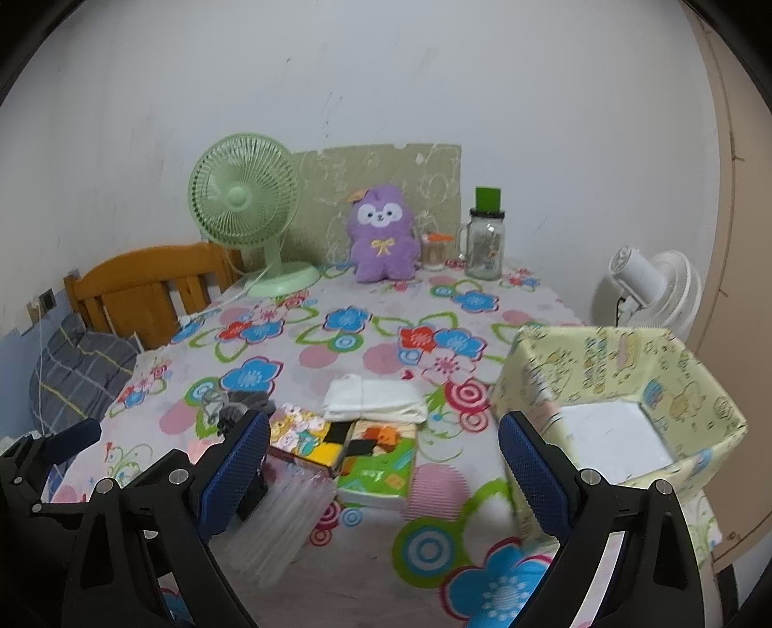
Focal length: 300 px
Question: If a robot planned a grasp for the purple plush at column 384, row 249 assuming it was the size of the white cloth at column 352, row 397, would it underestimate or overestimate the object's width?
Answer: underestimate

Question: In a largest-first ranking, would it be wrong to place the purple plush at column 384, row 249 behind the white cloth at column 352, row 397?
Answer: yes

